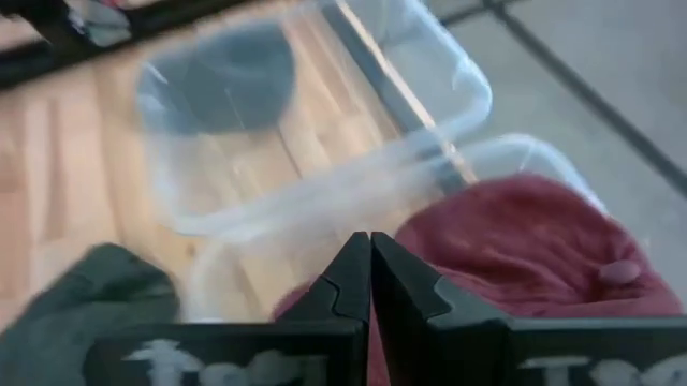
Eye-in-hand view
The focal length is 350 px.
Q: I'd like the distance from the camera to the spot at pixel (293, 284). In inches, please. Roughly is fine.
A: 14 inches
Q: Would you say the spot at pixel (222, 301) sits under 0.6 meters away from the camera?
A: yes
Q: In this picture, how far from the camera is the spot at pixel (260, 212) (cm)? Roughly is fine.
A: 22 centimeters
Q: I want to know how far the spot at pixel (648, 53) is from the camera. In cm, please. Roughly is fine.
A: 153 centimeters
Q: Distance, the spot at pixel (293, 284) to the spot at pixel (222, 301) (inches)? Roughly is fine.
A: 3 inches
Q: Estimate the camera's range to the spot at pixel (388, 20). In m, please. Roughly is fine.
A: 0.35 meters
